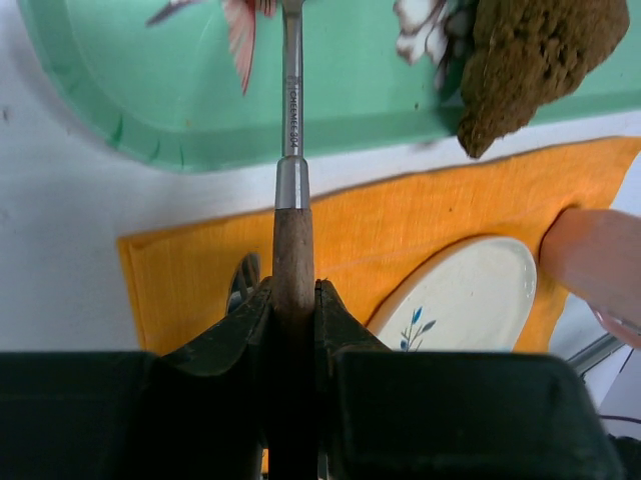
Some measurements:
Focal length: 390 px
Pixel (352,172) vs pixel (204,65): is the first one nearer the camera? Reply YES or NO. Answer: NO
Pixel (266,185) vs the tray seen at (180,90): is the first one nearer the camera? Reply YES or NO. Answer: NO
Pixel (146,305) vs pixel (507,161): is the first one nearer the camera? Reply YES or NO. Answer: YES
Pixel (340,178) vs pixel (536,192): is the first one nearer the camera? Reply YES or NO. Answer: YES
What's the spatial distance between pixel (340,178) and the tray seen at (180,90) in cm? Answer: ~8.6 cm
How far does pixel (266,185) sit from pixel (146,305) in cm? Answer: ~7.2 cm
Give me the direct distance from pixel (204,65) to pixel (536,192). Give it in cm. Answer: ~25.7 cm
